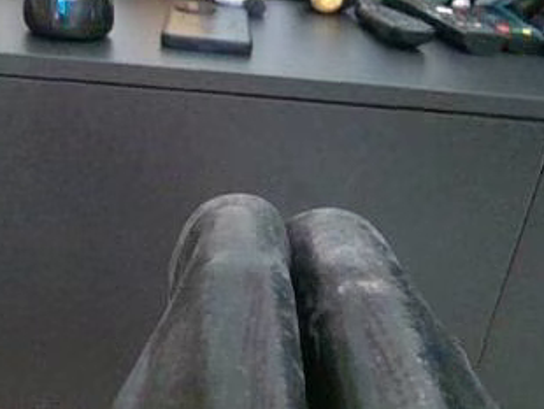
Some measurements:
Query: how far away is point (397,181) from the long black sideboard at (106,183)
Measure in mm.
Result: 236
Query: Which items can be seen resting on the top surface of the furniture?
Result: Remote controls, a flat dark rectangular object, a rounded dark object, a small yellowish item
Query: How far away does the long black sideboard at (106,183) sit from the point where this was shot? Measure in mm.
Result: 556
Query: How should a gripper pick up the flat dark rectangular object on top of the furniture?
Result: Grip it gently by its opposite edges and lift it straight up, without bumping the things near it.
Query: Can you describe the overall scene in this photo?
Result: Two dark, rounded gripper fingers with worn, scuffed surfaces reach up from the bottom of the view toward a dark grey or black piece of furniture with a flat front. Along its top, near the upper edge of the photo, sit several small items, including remote controls, a flat dark rectangular object and a rounded dark object with a blue glow.
